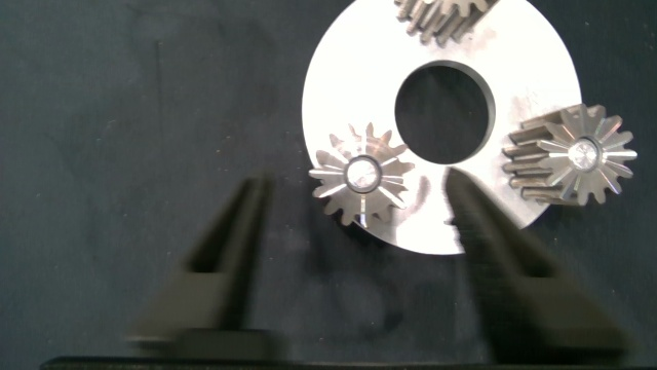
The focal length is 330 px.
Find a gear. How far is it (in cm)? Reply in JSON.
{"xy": [569, 154], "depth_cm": 13.8}
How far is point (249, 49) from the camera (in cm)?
16.6
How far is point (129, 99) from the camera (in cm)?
16.4
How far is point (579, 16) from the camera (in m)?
0.173
